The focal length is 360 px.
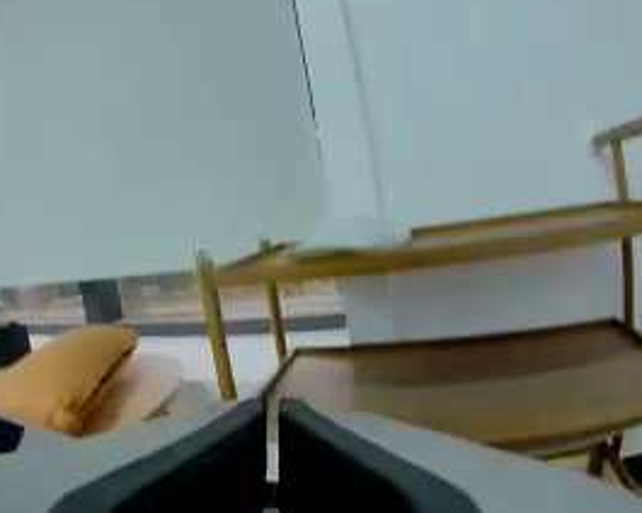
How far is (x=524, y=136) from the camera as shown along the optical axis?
638 millimetres

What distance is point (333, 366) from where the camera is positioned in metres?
0.631

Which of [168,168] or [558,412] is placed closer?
[558,412]

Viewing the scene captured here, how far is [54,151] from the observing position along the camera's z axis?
103.0 centimetres

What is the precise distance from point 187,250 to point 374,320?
575 mm

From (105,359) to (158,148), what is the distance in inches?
25.03

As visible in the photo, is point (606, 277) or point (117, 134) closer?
point (606, 277)

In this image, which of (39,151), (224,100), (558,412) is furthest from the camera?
(39,151)

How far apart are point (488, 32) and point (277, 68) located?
1.671 feet

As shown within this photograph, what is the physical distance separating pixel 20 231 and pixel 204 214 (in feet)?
2.666

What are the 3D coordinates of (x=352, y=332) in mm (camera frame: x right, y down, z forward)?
(62, 148, 715)

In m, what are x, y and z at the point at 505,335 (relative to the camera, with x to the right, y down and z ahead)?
(0.339, 0.147, 0.651)

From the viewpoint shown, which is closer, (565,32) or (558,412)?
(558,412)

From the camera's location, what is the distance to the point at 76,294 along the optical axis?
127.0cm

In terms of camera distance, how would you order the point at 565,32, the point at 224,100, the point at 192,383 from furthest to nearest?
the point at 224,100 → the point at 192,383 → the point at 565,32

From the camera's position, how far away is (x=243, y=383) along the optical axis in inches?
30.61

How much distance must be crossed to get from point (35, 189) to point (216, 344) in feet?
3.636

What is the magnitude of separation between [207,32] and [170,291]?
848mm

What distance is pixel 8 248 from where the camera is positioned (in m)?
1.149

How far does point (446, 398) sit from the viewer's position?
0.493 meters

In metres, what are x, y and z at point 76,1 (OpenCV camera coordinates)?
(-0.818, -0.864, 0.922)

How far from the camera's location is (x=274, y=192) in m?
0.928

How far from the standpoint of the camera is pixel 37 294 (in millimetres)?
1283
